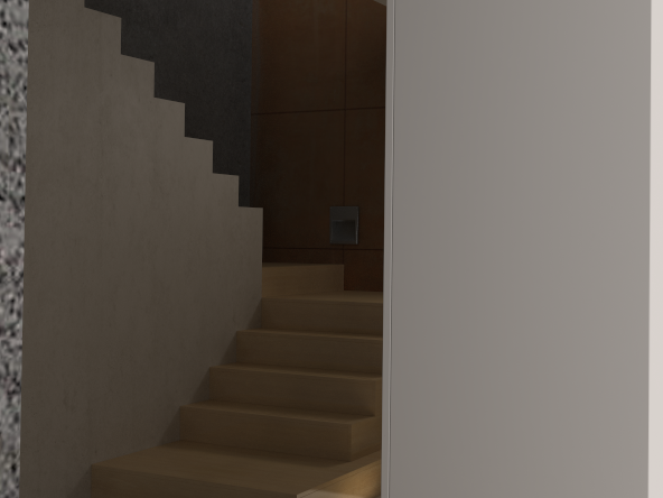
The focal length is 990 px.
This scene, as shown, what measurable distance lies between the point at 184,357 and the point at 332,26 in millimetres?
2743

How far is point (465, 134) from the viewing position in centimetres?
215

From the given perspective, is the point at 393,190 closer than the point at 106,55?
Yes

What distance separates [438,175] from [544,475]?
68 cm

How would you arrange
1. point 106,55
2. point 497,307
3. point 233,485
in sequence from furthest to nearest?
point 106,55
point 233,485
point 497,307

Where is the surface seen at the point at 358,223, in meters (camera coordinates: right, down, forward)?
(0.19, -0.17, 6.85)

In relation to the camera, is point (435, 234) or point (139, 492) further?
point (139, 492)

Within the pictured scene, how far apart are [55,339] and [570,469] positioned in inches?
123

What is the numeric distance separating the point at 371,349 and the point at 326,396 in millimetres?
363

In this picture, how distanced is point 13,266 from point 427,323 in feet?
6.38

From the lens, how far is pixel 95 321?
4.86 m

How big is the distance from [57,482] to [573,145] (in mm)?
3416

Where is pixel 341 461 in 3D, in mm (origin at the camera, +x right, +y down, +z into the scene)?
(49, 1033, 4888)

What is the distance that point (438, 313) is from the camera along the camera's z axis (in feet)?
7.17

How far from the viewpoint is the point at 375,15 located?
22.2 ft

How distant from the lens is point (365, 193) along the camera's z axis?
6821 millimetres

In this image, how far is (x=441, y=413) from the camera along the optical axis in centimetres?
218

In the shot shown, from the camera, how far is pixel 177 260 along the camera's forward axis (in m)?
5.37

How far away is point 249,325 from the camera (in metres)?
5.95

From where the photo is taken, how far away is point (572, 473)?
6.68 feet

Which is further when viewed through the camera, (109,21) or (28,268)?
(109,21)

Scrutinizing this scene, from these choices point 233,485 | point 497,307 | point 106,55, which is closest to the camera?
point 497,307

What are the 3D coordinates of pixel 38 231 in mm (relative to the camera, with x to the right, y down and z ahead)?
(-1302, -80, 4535)
